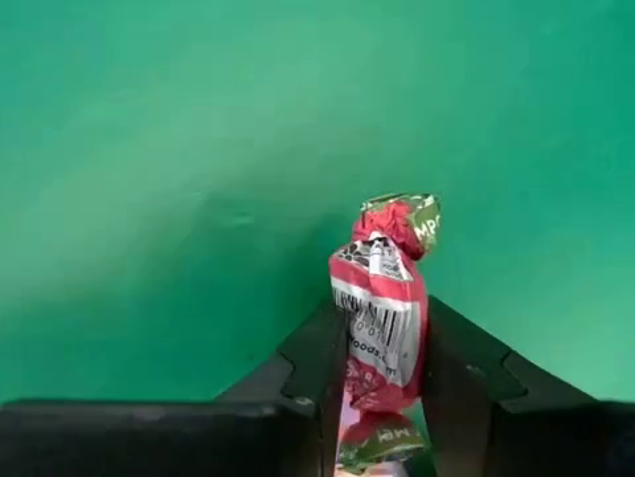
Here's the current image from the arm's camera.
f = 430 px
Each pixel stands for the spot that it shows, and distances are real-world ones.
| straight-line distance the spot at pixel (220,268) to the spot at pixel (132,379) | 3.6 centimetres |
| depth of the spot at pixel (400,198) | 9.9 centimetres |
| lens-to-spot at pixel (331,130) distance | 12.7 centimetres |
